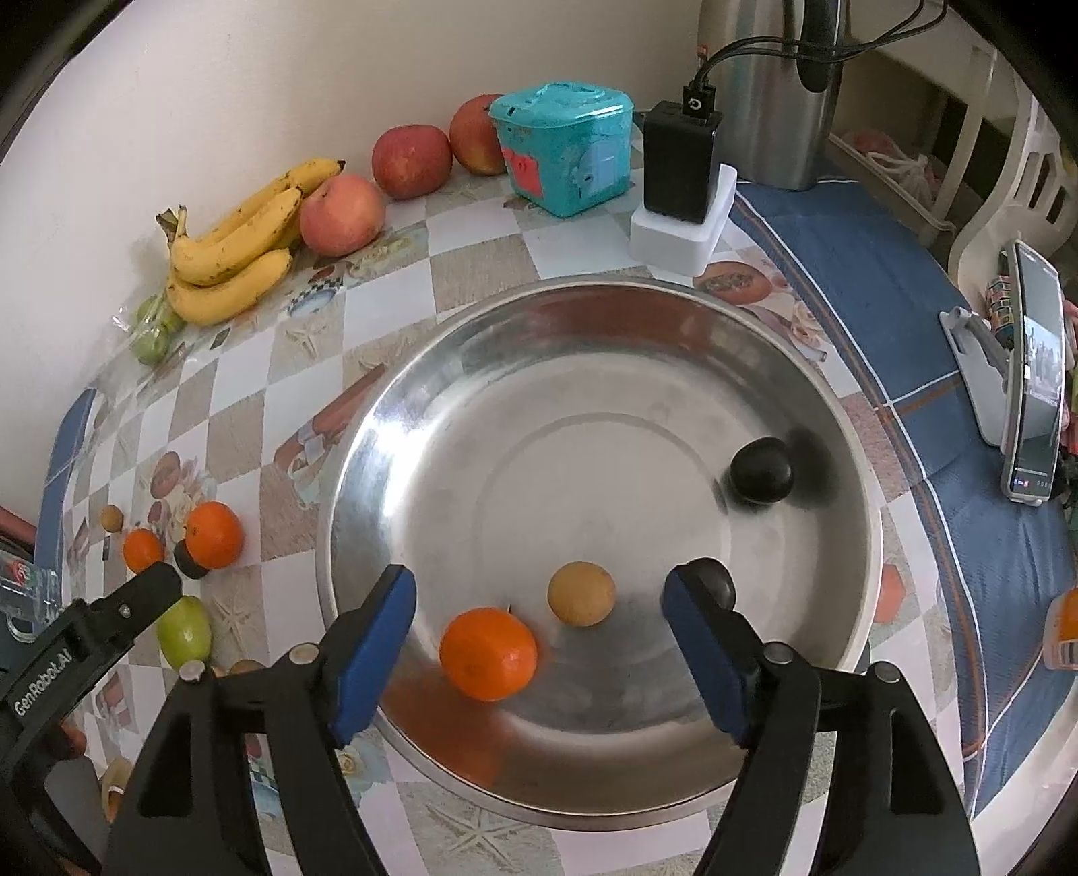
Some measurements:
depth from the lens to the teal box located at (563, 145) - 20 cm.
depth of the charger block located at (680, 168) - 17 cm.
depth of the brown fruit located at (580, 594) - 15 cm.
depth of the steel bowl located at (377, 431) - 18 cm.
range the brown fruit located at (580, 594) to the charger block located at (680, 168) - 21 cm.
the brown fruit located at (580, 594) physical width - 3 cm.
